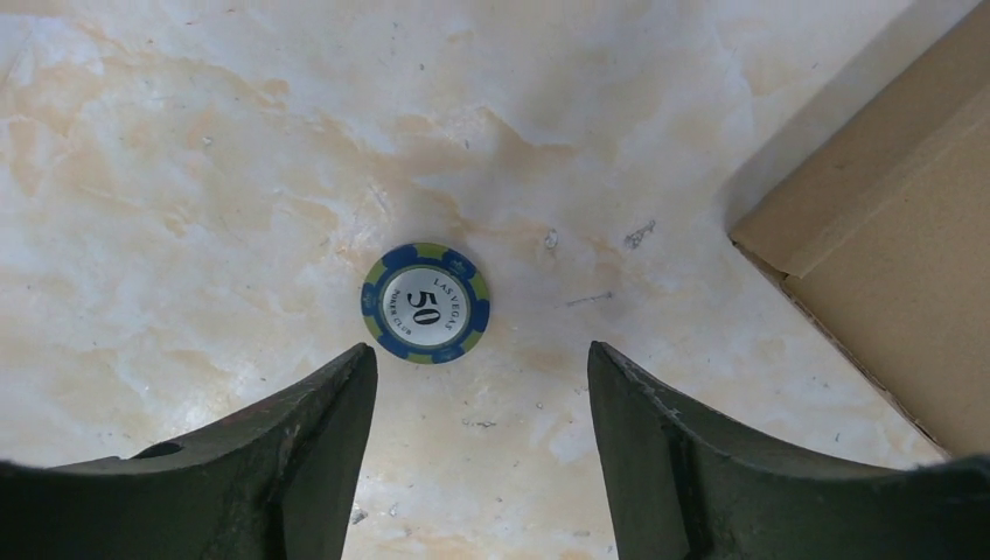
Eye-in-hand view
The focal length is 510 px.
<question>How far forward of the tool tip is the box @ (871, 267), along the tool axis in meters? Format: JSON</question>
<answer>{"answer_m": 0.018}</answer>
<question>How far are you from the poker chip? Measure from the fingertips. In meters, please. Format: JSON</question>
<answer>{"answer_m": 0.026}</answer>
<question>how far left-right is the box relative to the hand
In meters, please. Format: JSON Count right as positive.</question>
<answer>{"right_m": 0.116}</answer>
